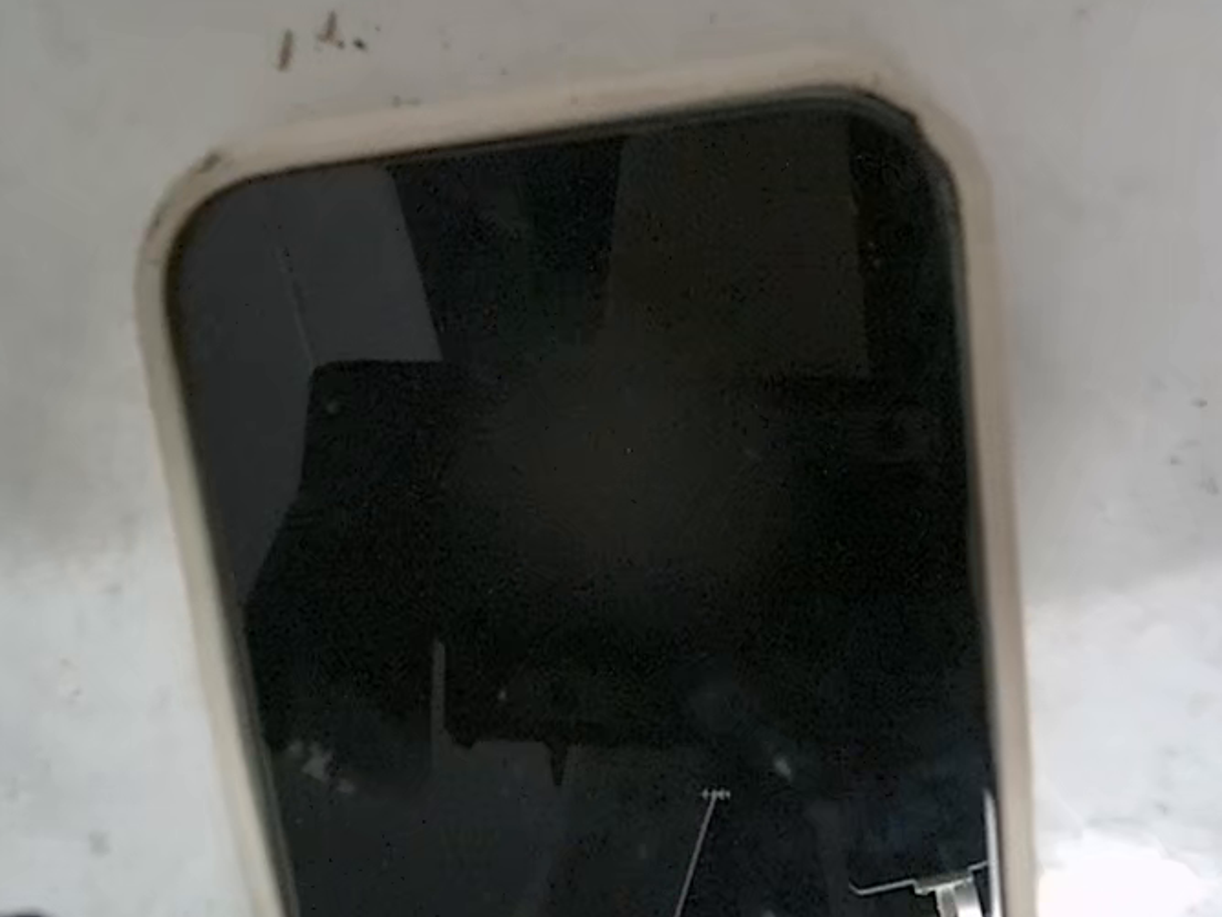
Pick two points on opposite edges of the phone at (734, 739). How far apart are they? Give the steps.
Real size ≈ 7.9 cm
Edges: (234, 790), (1021, 710)
Apparent size = √((1021 - 234)² + (790 - 710)²) = 791 px
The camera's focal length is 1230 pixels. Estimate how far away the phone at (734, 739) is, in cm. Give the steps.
Depth = focal length × real size / apparent size = 1230 × 7.9 / 791 = 12.3 cm
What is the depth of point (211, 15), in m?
0.114
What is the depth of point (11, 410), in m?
0.122
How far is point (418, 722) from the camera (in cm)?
12.3
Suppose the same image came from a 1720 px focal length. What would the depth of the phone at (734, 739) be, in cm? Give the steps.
Depth = focal length × real size / apparent size = 1720 × 7.9 / 791 = 17.2 cm
